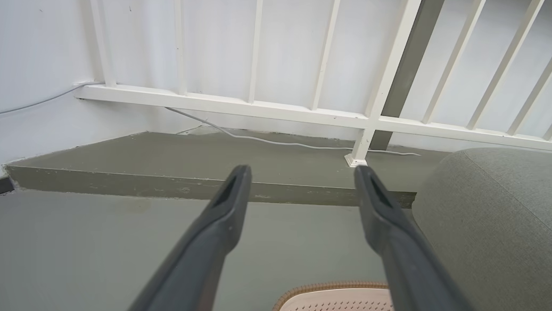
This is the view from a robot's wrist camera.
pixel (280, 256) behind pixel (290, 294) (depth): 9.0 inches
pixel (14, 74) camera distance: 23.9 inches
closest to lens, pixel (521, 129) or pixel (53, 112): pixel (53, 112)
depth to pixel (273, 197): 31.3 inches
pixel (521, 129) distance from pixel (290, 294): 44.6 inches
